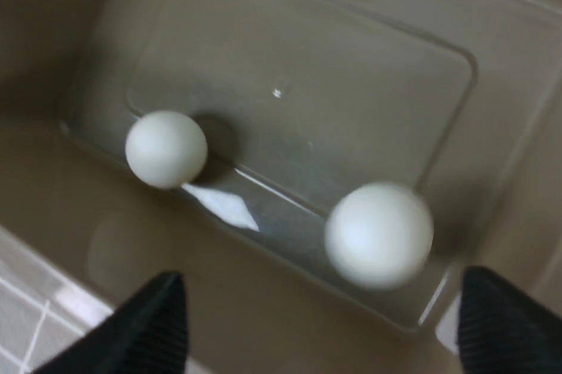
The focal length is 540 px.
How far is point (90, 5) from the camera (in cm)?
31.4
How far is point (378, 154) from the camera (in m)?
0.261
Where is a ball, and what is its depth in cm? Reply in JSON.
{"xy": [164, 148], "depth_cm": 26.0}
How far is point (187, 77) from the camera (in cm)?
29.9
